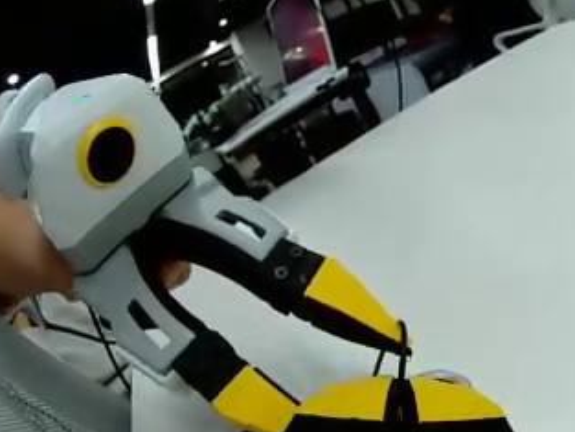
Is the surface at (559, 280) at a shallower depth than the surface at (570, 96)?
Yes

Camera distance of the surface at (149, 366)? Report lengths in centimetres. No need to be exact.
Estimated at 14 centimeters.

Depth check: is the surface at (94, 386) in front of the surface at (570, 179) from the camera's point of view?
No

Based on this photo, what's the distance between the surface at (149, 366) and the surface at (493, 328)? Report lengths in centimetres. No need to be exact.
It's about 16 centimeters.

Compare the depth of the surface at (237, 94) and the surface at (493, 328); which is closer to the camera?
That's the surface at (493, 328).

